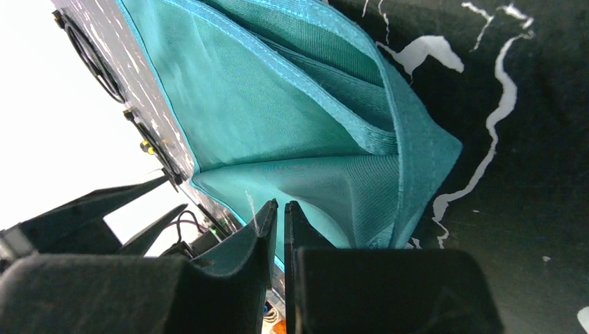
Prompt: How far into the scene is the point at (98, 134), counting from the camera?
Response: About 66.1 cm

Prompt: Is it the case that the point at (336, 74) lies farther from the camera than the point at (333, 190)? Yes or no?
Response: No

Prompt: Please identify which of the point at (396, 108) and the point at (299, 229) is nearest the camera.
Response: The point at (396, 108)

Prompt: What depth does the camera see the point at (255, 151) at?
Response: About 19.0 cm

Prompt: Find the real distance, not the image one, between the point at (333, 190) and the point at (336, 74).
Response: About 5.3 cm

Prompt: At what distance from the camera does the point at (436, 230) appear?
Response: About 10.2 cm

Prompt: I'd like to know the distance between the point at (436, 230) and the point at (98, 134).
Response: About 74.6 cm

